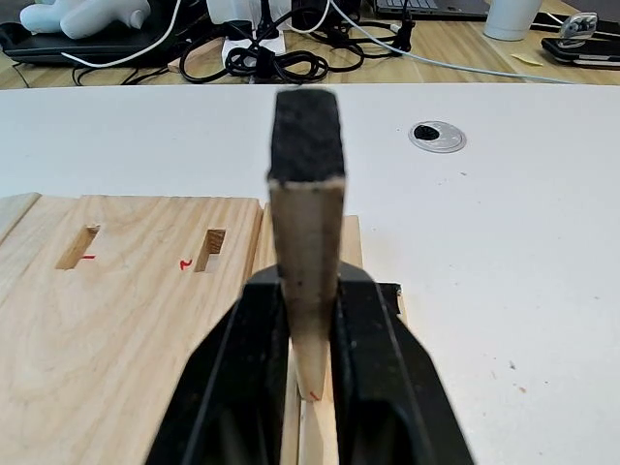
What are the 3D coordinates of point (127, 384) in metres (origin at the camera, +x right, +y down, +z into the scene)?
(-0.089, 0.065, 0.144)

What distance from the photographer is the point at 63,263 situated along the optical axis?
190 mm

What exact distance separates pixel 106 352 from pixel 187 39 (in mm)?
517

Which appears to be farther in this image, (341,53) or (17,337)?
(341,53)

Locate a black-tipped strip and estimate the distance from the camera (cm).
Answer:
(304, 218), 5.5 cm

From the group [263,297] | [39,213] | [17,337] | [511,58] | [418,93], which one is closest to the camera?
[263,297]

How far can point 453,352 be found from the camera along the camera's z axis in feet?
0.573

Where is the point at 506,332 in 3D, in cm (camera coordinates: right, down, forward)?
(12.1, 5.1, 18.1)

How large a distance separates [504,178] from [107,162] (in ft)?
1.246

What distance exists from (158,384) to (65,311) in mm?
76

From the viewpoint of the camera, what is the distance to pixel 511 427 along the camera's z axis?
150 millimetres

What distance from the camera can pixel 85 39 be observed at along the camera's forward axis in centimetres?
45.5

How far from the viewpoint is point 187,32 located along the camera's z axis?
476 millimetres

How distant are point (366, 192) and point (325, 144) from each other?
21.5cm

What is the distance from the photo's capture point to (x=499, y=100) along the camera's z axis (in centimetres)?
35.7

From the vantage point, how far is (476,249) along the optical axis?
8.70 inches

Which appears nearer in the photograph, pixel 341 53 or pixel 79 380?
pixel 79 380

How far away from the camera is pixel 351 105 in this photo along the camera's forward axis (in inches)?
14.07
